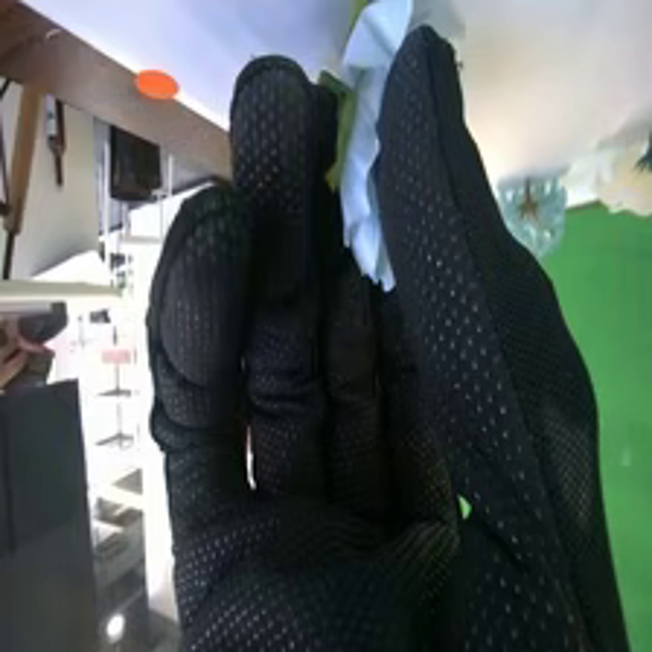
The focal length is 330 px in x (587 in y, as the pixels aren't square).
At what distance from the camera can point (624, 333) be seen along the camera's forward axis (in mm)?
1011

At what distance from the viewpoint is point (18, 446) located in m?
0.62

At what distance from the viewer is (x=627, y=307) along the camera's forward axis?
1008 mm

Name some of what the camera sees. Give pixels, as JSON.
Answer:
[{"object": "light blue flower", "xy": [374, 123]}]

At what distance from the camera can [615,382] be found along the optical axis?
1019 mm

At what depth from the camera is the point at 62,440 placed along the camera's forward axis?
2.211ft

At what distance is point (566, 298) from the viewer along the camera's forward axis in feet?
3.51
